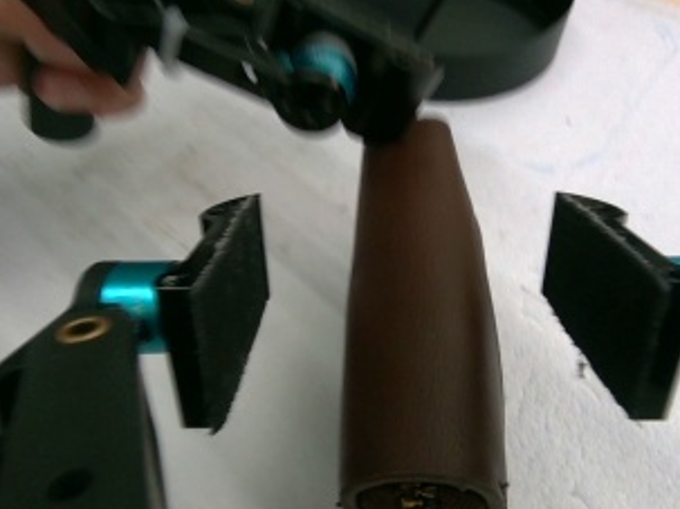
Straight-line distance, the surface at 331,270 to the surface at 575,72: 194 millimeters.
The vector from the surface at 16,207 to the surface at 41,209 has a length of 12 millimeters.
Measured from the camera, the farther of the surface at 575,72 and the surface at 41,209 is the surface at 575,72.
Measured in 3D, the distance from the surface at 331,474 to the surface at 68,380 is 109 millimeters.
